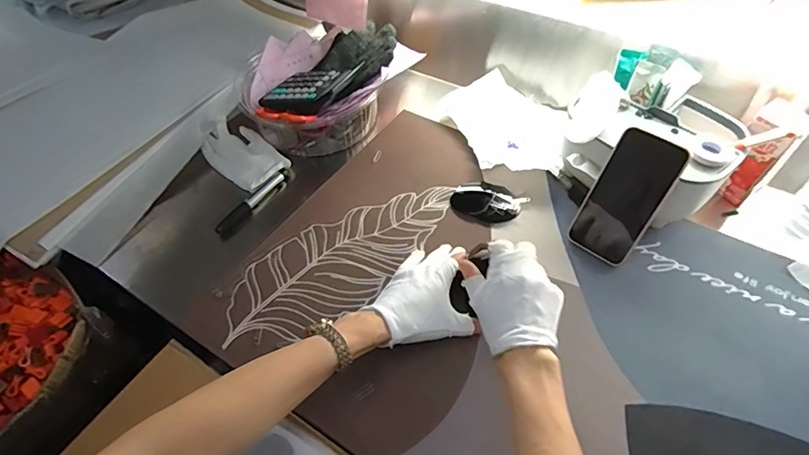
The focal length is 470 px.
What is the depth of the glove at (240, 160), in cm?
73.2
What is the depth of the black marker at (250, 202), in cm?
67.8
